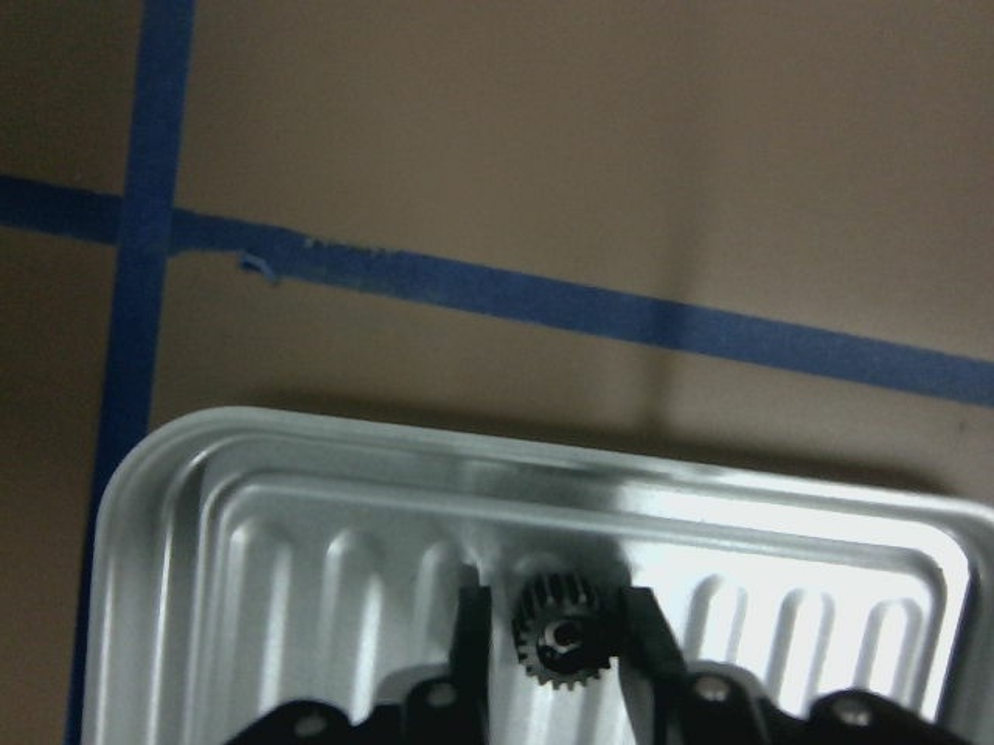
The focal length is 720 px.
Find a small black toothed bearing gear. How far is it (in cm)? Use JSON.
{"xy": [561, 629], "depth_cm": 14.8}
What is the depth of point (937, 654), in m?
0.164
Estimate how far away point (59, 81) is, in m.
0.143
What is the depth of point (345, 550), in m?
0.155
